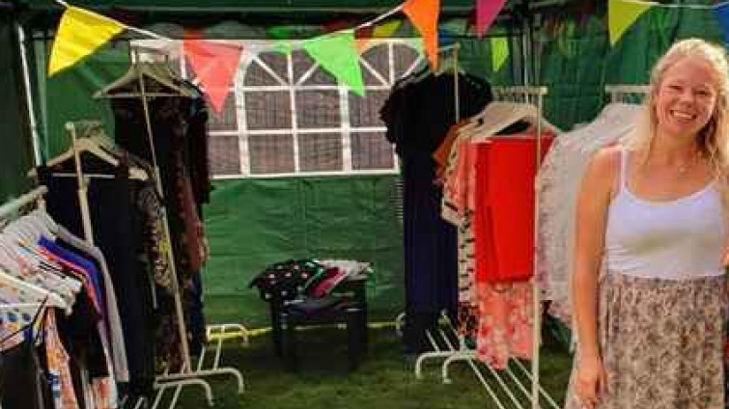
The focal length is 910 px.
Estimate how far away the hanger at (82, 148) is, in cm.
372.1
